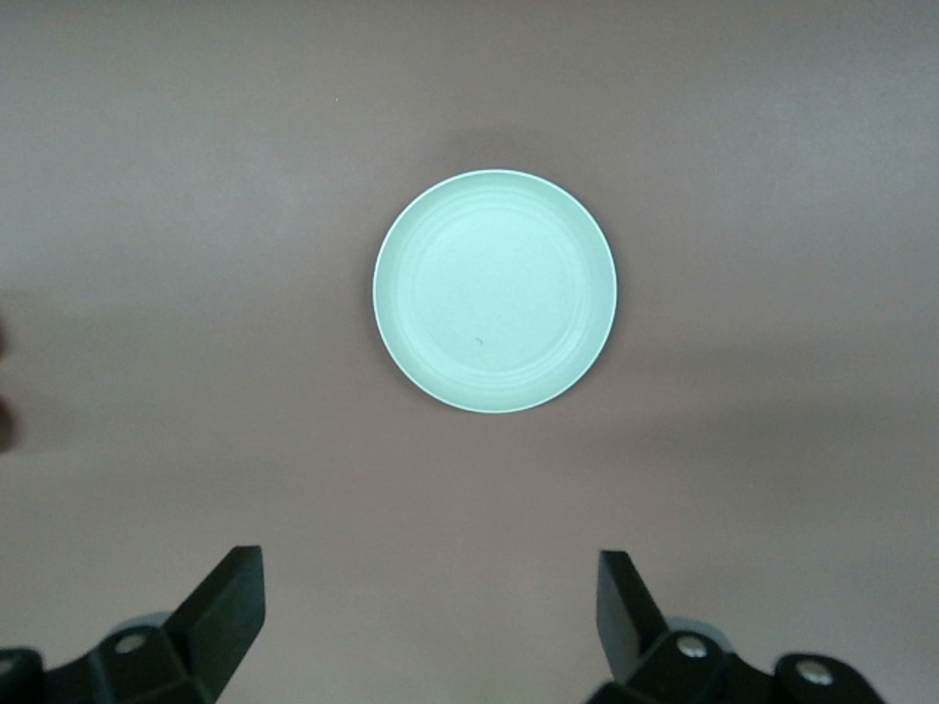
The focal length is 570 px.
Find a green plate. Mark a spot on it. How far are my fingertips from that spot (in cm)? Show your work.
Where the fingertips would meet: at (435, 560), depth ≈ 16.4 cm
Green plate: at (493, 286), depth ≈ 54.5 cm
Ahead = object depth - fingertip depth = 54.5 - 16.4 = 38.1 cm
Right of the fingertips ≈ 3.0 cm
Down from the fingertips ≈ -12.4 cm
Straight-line distance = √(ahead² + right² + down²) = √(38.1² + 3.0² + (-12.4)²) = 40.2 cm
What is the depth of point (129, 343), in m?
0.58
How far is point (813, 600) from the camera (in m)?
0.59
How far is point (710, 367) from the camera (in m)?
0.55
